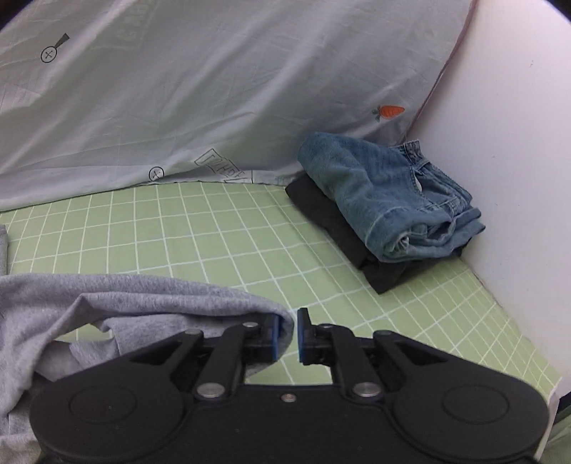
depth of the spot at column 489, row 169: 15.7 in
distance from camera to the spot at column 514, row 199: 14.3 in
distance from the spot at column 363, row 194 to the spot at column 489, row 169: 12.9 in
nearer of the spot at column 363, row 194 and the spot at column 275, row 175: the spot at column 363, row 194
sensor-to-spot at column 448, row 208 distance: 15.5 in
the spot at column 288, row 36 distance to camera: 12.0 in
